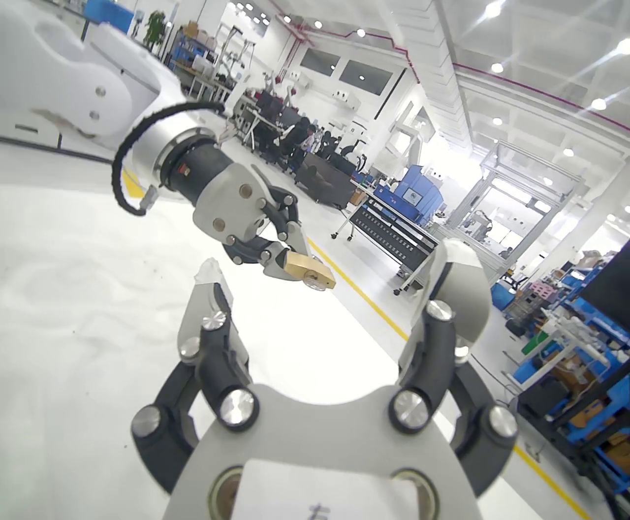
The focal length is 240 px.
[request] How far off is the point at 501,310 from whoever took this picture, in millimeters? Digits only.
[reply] 4515
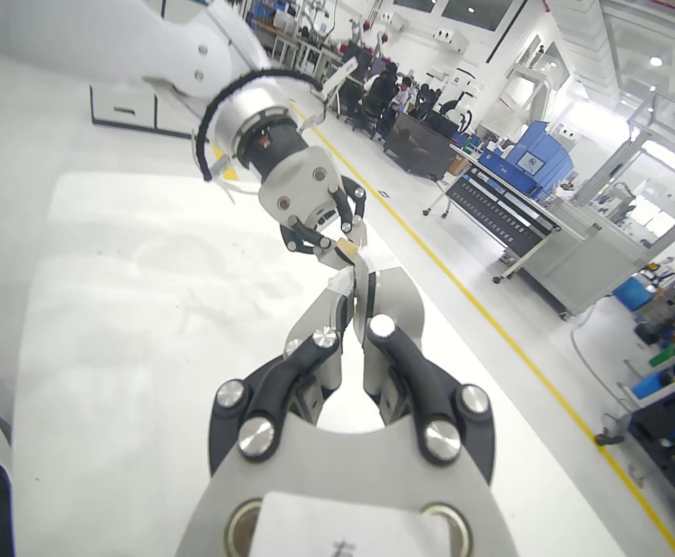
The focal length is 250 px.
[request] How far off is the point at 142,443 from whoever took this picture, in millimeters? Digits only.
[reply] 212
